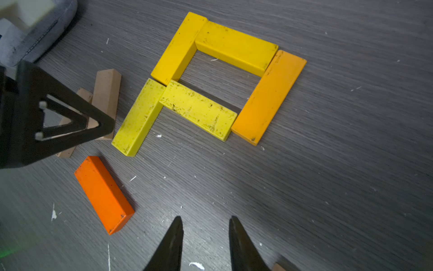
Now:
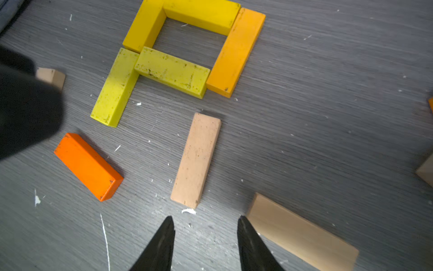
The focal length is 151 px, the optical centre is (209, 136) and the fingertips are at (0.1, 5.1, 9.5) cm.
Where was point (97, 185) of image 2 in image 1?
[108, 217]
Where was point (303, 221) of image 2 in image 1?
out of view
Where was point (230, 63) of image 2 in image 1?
[260, 110]
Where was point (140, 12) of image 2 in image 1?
[172, 44]
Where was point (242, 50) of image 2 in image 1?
[275, 96]
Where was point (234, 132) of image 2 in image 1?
[257, 186]
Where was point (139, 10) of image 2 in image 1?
[171, 41]
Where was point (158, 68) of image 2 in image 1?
[183, 105]
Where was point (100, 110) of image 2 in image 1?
[121, 139]
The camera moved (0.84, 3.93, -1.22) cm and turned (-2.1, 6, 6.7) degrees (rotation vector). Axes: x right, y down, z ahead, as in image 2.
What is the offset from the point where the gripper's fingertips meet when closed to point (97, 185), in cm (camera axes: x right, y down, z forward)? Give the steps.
Match in image 1: (108, 217)
Lens distortion: small
With the camera's turn undone = (108, 217) rotated by (2.1, -6, -6.7) degrees = (97, 229)
Shift in y = 229 - 185 = 44 px
Pixels from centre = 229 - 136 = 93 px
Depth = (focal length * move down - pixels from centre * move ahead) / shift = (151 * 3.93 - 93 * (-1.22)) / 44 = (593.43 - (-113.46)) / 44 = 706.89 / 44 = 16.1 cm
Right of the camera: about -12.0 cm
Down from the camera: about 4.8 cm
Offset = (right, down, depth) - fingertips = (-12.0, 4.8, 16.1) - (0.1, 5.1, 9.5) = (-12.1, -0.3, 6.6) cm
If I closed now, would that point be between the fingertips? no
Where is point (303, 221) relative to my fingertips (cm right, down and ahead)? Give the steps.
Match in image 1: out of view, so can't triangulate
Estimated depth: about 13.3 cm
Right of the camera: about 8.2 cm
Down from the camera: about 7.0 cm
Offset = (right, down, depth) - fingertips = (8.2, 7.0, 13.3) - (0.1, 5.1, 9.5) = (8.1, 1.9, 3.8) cm
If I closed now, would that point be between the fingertips? no
